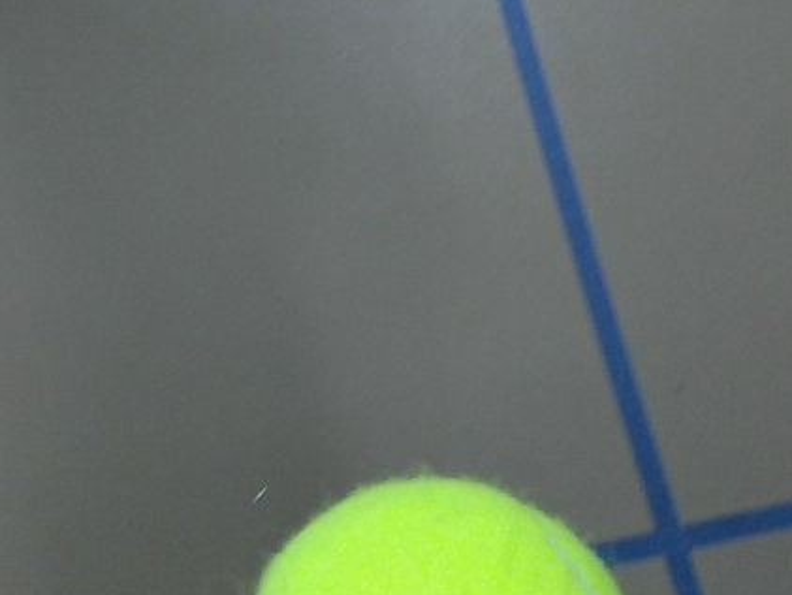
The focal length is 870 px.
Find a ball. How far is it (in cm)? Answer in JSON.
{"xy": [426, 567], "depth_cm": 12.6}
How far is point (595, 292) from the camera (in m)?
0.329
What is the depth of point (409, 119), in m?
0.342
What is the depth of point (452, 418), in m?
0.324
